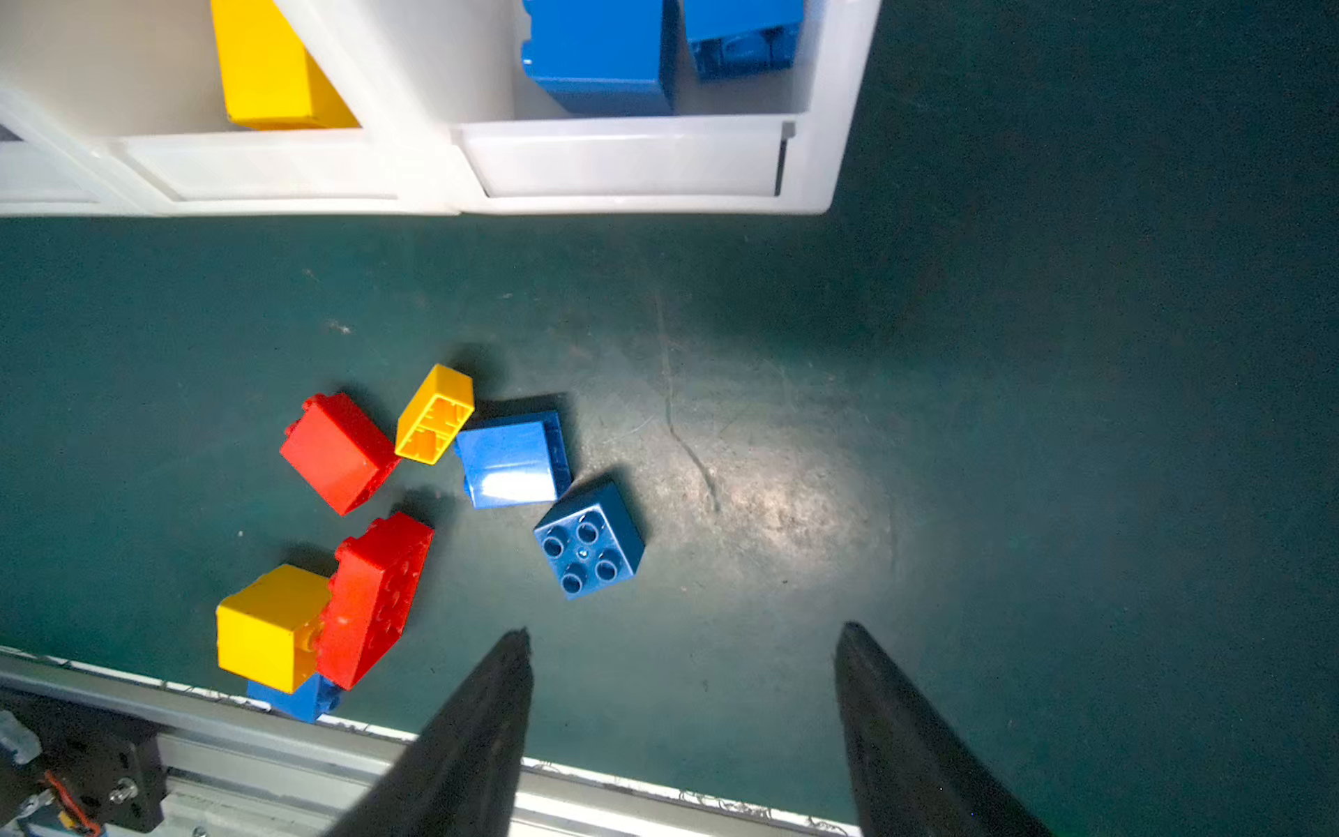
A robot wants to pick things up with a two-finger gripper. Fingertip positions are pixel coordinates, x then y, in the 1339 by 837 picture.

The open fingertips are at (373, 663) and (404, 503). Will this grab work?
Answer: Yes

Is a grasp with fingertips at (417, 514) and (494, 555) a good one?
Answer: No

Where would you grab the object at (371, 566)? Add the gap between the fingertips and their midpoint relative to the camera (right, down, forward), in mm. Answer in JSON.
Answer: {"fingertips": [[378, 496], [386, 669]], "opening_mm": 87, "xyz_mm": [-135, 86, 220]}

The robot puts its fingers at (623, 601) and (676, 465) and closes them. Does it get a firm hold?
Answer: No

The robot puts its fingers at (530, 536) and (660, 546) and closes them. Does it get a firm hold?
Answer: Yes

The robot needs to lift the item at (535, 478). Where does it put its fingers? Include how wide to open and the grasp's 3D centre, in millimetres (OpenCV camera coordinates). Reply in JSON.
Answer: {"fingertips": [[456, 498], [649, 495]], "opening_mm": 87, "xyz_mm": [-51, 42, 200]}

